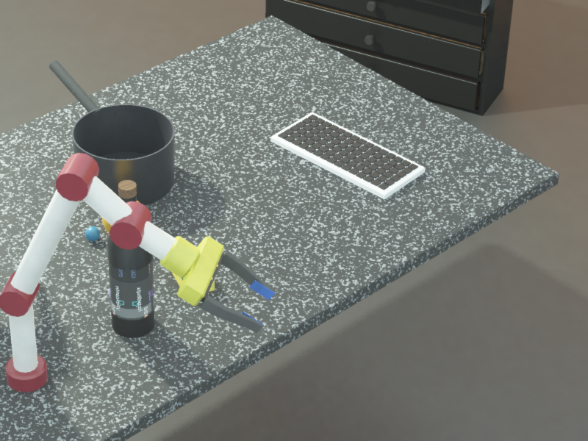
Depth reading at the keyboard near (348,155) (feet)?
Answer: 11.1
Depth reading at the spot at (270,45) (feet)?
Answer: 12.3
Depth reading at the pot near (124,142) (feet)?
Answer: 11.1
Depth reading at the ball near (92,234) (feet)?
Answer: 10.3
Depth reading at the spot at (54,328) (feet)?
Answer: 9.7
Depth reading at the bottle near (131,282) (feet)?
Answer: 9.4
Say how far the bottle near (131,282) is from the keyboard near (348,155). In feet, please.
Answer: 2.3
